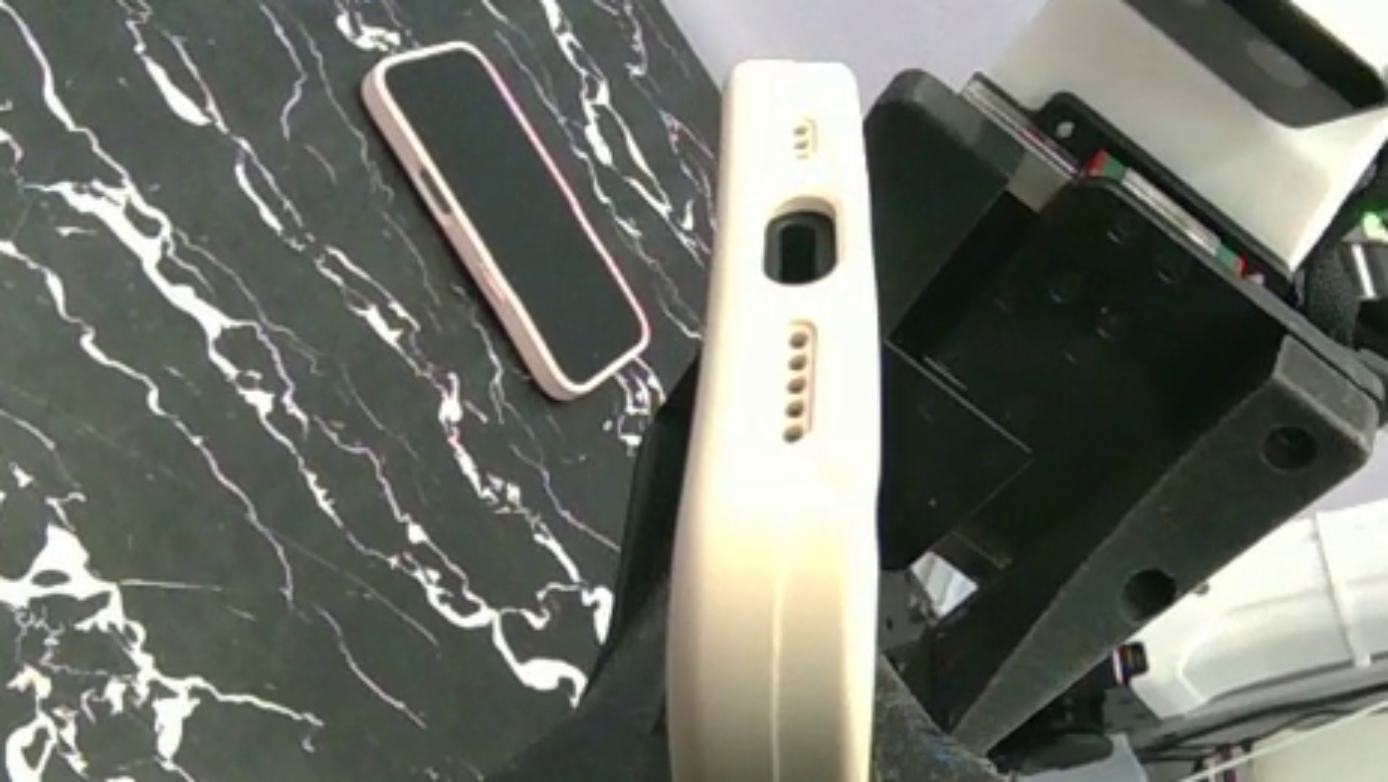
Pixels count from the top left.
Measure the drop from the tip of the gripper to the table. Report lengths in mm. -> 255
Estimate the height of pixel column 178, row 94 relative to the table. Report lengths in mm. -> 0
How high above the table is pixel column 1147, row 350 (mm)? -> 286
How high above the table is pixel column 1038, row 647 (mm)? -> 253
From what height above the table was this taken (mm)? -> 341
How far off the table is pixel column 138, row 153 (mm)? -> 0
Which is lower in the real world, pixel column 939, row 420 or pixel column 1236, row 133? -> pixel column 939, row 420
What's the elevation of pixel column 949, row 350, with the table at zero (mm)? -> 258
